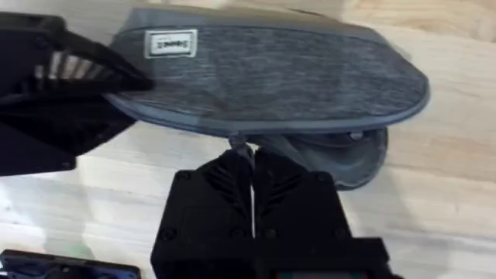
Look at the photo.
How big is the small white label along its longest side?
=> 1.5 inches
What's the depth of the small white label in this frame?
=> 8.4 inches
